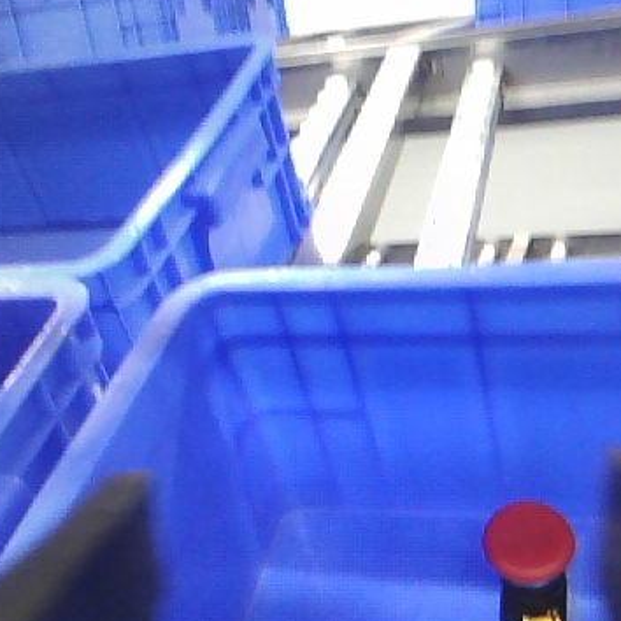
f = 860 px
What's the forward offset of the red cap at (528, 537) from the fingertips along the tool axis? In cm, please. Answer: 20 cm
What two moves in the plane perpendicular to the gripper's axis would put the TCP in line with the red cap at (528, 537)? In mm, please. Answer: 67 mm to the right, 151 mm down
